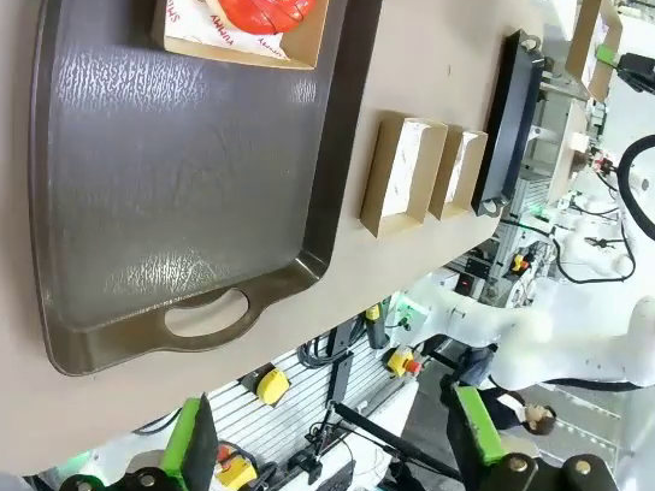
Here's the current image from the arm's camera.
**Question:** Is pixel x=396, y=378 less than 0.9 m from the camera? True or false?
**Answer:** False.

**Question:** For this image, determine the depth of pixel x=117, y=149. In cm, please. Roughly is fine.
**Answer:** ~25 cm.

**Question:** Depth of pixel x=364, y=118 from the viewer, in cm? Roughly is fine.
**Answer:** ~45 cm.

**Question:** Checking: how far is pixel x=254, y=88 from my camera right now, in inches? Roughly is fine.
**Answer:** ~12 in.

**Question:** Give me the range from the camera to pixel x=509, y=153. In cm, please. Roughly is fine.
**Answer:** ~96 cm.

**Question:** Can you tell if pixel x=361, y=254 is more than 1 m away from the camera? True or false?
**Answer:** False.

